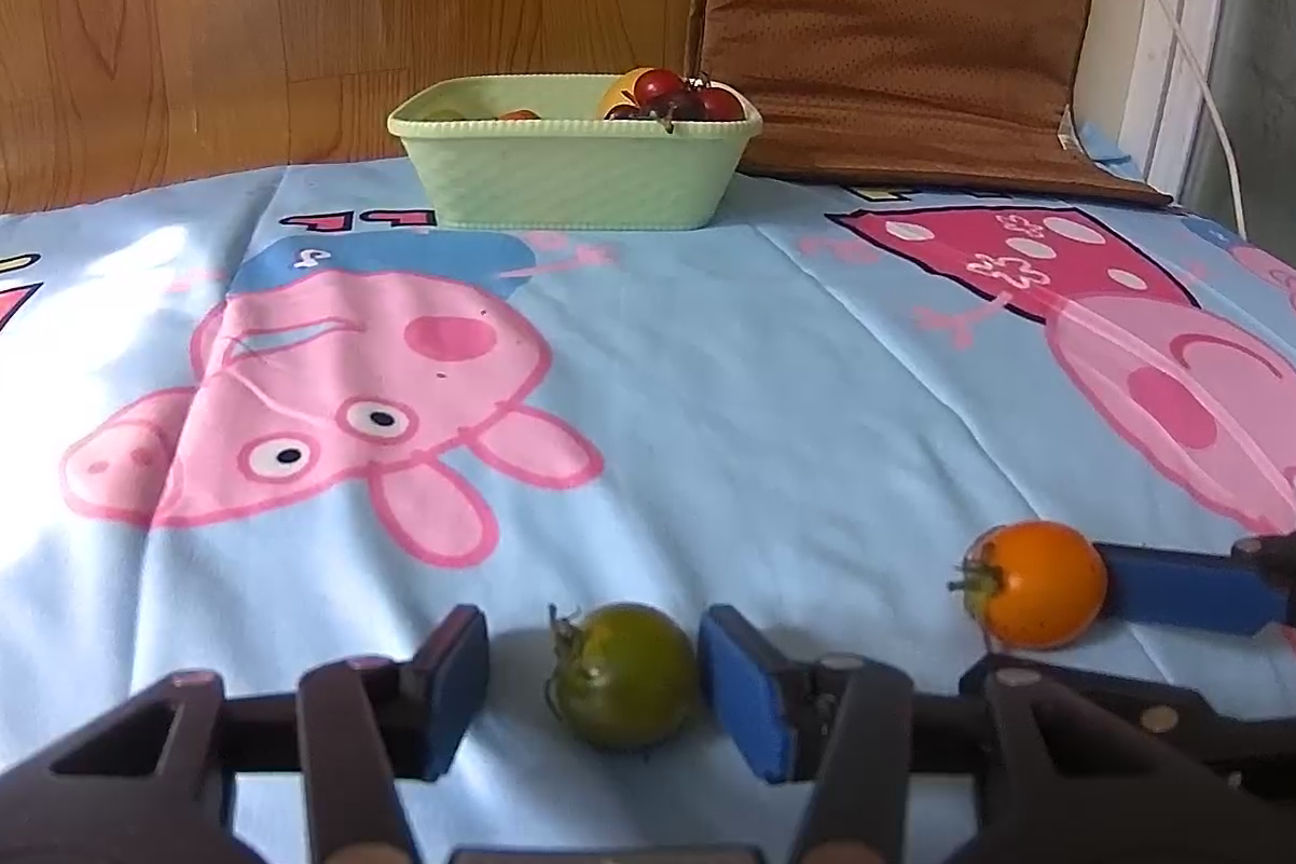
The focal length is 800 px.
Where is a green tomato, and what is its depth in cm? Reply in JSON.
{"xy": [624, 687], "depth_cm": 13.8}
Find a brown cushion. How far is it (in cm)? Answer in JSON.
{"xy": [899, 21], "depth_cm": 52.7}
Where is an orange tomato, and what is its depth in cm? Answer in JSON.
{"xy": [1031, 585], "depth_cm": 15.8}
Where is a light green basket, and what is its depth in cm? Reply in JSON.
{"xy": [570, 172], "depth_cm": 33.6}
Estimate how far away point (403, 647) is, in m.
0.162
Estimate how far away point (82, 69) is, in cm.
42.5
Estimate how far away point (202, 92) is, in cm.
46.3
